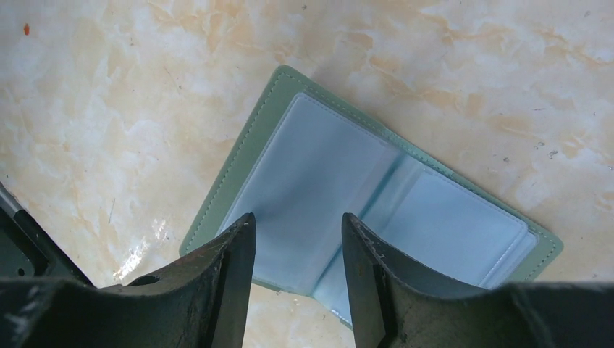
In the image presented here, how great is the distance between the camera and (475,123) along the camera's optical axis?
0.152 meters

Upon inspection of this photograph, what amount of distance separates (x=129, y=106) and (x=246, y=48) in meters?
0.091

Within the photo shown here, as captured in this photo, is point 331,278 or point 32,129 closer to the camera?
point 331,278

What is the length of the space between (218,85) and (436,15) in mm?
124

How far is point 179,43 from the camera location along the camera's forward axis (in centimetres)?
19.0

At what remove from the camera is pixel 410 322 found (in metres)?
0.056

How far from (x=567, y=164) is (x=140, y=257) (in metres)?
0.257

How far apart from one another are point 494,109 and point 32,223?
0.327 metres

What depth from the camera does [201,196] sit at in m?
0.199

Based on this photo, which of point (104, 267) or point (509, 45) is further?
point (104, 267)

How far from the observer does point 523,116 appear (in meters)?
0.146

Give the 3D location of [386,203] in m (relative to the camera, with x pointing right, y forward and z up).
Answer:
(0.041, 0.161, -0.014)

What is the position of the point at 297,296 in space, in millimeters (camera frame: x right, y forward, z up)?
(-6, 189, -73)

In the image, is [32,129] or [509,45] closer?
[509,45]

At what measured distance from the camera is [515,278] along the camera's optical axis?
0.503ft

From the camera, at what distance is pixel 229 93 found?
18.5 centimetres

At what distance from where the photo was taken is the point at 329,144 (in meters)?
0.150

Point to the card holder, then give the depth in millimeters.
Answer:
[405, 210], 160 millimeters
